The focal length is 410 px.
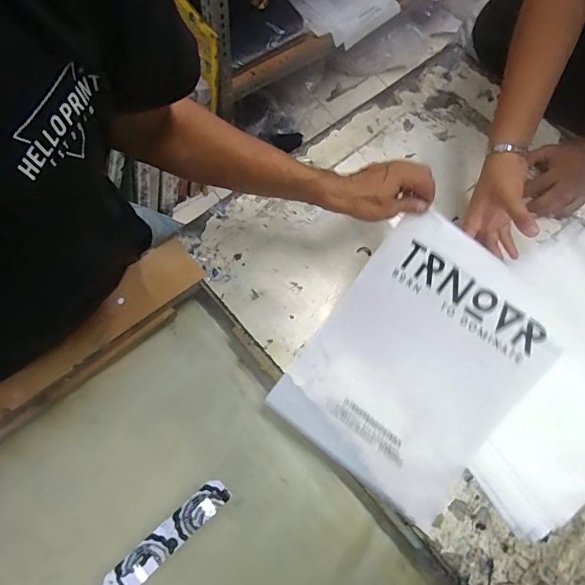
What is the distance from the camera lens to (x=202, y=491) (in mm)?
487

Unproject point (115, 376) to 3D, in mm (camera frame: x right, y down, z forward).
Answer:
(-238, 113, 556)

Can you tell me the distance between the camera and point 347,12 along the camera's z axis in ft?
4.188

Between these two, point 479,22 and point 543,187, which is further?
point 479,22

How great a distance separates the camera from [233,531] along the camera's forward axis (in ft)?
1.661

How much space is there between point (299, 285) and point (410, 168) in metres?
0.211

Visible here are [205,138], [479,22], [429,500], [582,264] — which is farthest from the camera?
[479,22]

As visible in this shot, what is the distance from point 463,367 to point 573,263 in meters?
0.269

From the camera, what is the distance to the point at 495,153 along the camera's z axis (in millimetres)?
534

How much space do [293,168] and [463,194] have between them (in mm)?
323

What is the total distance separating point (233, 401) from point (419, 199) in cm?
36.0

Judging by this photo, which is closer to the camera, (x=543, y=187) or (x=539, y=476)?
(x=539, y=476)

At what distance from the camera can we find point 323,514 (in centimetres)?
51.3

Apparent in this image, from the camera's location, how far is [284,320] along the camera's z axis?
1.867 ft

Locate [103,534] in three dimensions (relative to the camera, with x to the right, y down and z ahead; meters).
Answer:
(-0.221, 0.283, 0.483)

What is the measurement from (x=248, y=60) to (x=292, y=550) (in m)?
1.173

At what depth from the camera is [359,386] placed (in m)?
0.543

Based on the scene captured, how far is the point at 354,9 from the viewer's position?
128.2 cm

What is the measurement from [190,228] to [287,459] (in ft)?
1.131

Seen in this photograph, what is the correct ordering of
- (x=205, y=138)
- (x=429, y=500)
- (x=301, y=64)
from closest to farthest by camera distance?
(x=205, y=138)
(x=429, y=500)
(x=301, y=64)

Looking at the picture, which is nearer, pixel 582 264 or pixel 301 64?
pixel 582 264

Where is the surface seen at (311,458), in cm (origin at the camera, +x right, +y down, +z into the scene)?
(2.5, 21.6, 53.9)

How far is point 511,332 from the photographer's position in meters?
0.498
